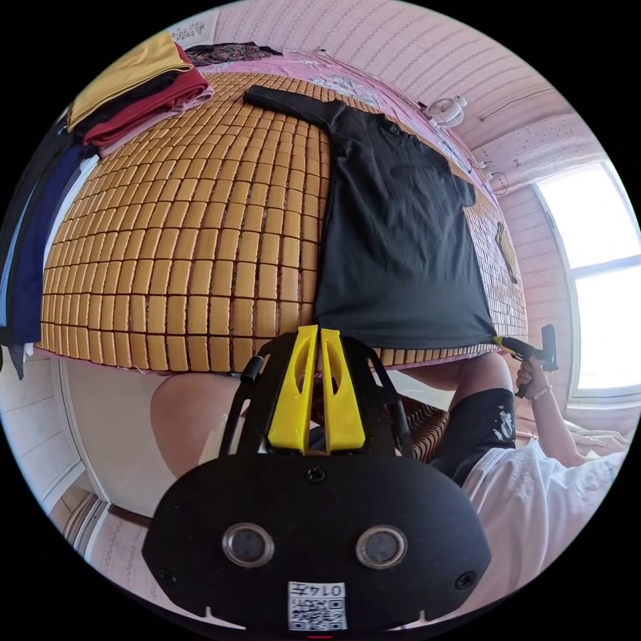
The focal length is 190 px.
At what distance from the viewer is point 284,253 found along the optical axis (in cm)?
21.1

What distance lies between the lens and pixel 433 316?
1.007 feet

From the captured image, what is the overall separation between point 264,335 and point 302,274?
3.35 inches

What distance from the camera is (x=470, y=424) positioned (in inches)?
11.73

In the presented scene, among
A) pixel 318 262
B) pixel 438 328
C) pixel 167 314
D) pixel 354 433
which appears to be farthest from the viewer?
pixel 438 328

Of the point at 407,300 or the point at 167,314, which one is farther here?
the point at 407,300

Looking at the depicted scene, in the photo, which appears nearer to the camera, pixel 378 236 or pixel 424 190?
pixel 378 236

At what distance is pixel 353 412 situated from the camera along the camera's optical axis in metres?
0.070

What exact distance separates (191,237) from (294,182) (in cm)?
16.0

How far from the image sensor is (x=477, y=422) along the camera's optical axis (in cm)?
29.5

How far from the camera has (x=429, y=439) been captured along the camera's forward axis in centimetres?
30.2

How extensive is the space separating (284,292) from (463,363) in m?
0.533

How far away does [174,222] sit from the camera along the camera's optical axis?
16.0 centimetres

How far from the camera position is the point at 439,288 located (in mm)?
317

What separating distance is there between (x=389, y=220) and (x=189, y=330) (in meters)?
0.333

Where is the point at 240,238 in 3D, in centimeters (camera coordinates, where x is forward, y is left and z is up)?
(19.3, 9.9, 10.4)

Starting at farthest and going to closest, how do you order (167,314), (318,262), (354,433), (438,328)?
(438,328), (318,262), (167,314), (354,433)

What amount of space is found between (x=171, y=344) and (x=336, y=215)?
26.4 centimetres

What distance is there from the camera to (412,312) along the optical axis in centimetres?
28.6

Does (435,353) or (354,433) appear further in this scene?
(435,353)

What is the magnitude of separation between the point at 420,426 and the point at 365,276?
0.331m

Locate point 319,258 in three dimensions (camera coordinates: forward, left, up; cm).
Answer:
(23.2, 0.6, 8.8)

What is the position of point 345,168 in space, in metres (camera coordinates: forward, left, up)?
(0.255, -0.036, 0.273)
